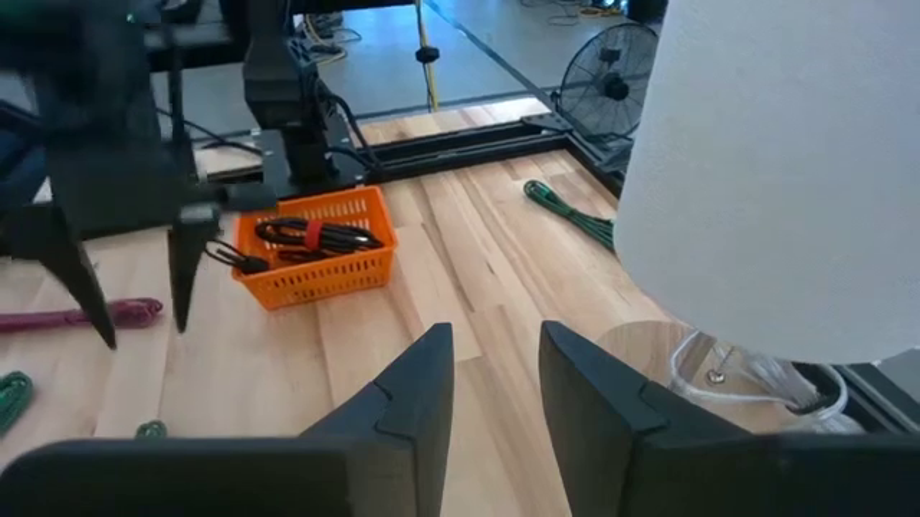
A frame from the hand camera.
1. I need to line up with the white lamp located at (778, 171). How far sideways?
10.7 centimetres to the right.
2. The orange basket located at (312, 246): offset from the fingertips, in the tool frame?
15.6 centimetres to the left, 9.5 centimetres down, 34.9 centimetres forward.
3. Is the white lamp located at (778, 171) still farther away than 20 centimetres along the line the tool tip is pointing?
No.
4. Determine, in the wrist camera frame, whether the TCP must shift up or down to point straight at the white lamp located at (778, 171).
Up.
